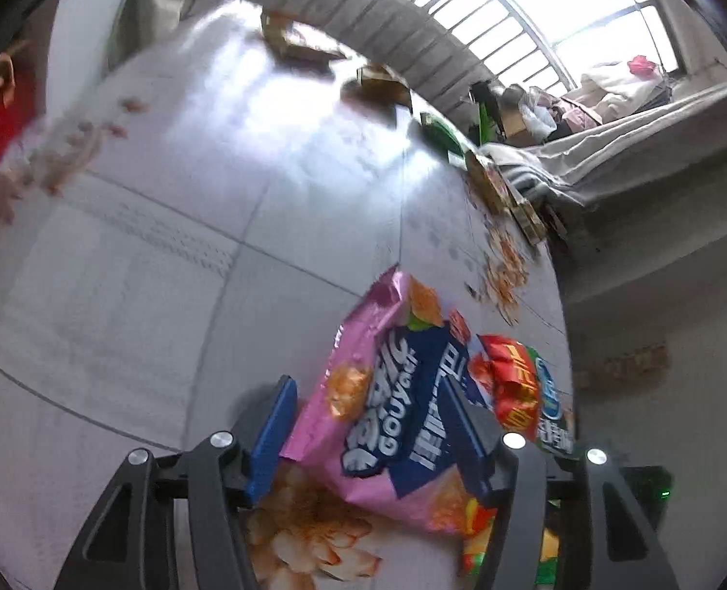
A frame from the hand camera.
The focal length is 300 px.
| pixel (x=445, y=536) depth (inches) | 5 |
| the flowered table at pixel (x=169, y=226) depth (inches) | 4 |
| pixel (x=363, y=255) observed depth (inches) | 7 |
